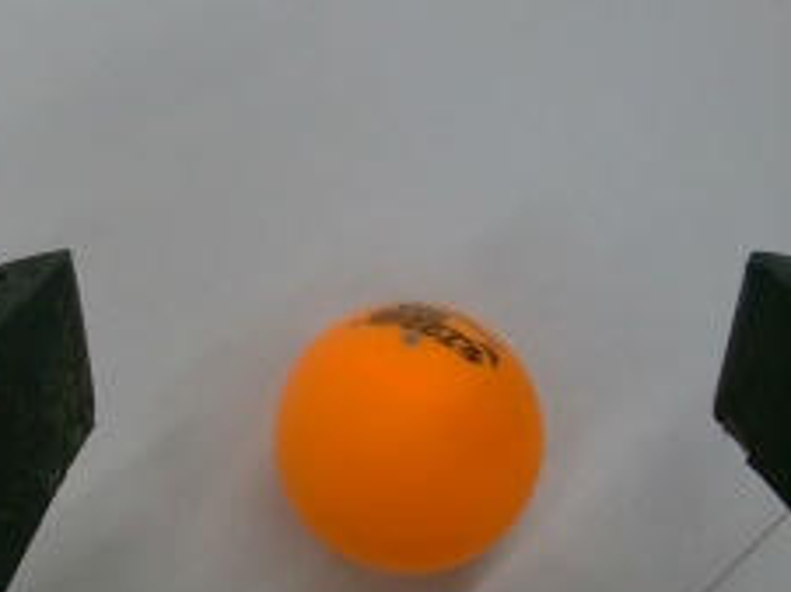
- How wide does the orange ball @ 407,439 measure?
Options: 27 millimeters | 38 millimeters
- 38 millimeters
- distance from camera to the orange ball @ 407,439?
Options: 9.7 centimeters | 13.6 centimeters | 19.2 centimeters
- 9.7 centimeters
